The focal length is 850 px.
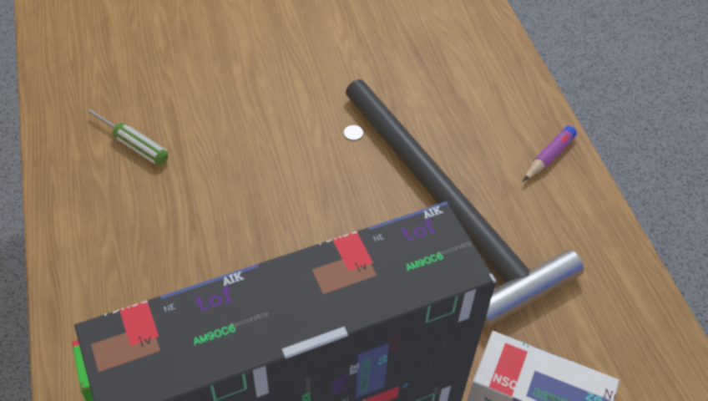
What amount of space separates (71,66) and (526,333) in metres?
0.576

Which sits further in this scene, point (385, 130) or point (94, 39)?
point (94, 39)

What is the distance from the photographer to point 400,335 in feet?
1.323

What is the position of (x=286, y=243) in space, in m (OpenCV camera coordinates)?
(-0.064, 0.041, 0.812)

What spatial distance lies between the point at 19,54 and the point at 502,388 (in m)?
0.696

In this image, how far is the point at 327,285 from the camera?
1.302 ft

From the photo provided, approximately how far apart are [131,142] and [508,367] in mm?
485

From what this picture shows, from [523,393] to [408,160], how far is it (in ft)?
1.184

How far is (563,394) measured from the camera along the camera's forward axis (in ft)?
1.763

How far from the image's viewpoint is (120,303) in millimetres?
766

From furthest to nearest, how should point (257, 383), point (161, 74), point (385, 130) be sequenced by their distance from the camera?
1. point (161, 74)
2. point (385, 130)
3. point (257, 383)

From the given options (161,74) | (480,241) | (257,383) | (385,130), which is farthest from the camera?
(161,74)

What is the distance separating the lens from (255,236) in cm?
81.6

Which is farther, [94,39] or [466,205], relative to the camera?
[94,39]

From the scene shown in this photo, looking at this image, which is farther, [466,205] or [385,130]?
[385,130]

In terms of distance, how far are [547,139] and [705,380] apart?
294 millimetres

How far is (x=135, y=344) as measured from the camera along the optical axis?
375mm

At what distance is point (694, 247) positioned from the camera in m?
1.800

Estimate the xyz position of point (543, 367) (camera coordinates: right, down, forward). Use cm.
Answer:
(12.3, 10.8, 54.9)

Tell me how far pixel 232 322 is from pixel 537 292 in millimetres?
437

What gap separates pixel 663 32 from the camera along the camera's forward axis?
222.5 cm

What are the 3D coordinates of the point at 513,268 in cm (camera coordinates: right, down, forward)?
(14.4, 6.2, 77.1)

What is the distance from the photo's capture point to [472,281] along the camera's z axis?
400 millimetres
